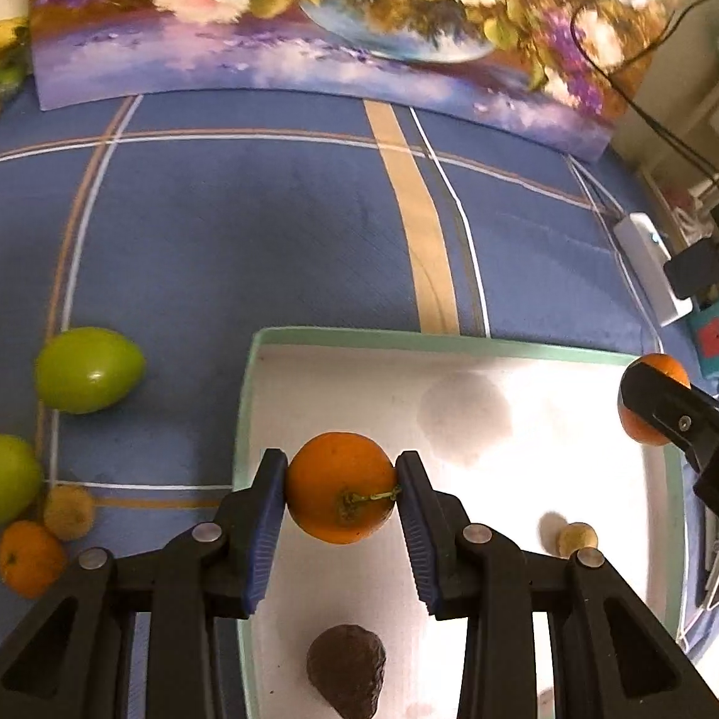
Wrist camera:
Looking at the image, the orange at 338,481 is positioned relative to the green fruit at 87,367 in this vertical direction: down.
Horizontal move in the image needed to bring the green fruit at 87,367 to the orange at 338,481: right.
